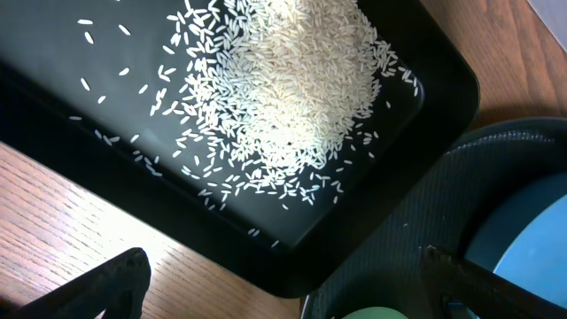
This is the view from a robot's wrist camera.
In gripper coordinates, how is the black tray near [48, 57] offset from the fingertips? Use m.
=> Left: 0.131m, up: 0.054m, forward: 0.096m
